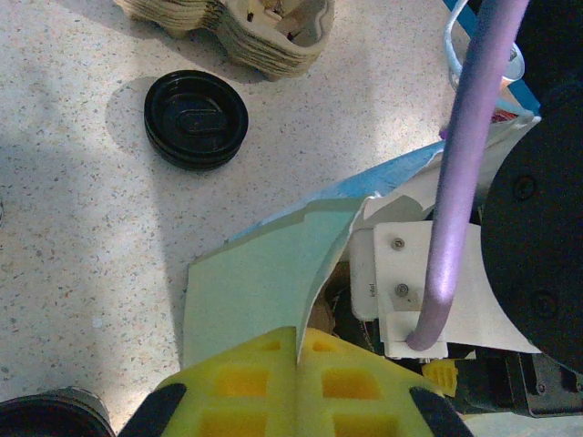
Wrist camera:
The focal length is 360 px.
- Which of the surface at (236, 174) and the surface at (486, 179) is at the front, depth-wise? Format: JSON
- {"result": "surface at (486, 179)"}
- What distance separates the surface at (473, 388) from the camera (centimetres)? No need to be exact. Format: JSON
- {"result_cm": 16}
- Between the surface at (298, 55) and the surface at (368, 377), what's the distance (centimetres)? No need to be exact. Format: JSON
- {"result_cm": 32}
- Camera distance of the surface at (99, 330) (centimetres)? No need to be exact. Format: JSON
- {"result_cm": 28}
- distance from camera to the surface at (298, 55) (centimetres)? No need to be exact. Format: JSON
- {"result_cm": 33}
- For the surface at (368, 377) and the surface at (97, 194), which is farther from the camera? Format: JSON
- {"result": "surface at (97, 194)"}
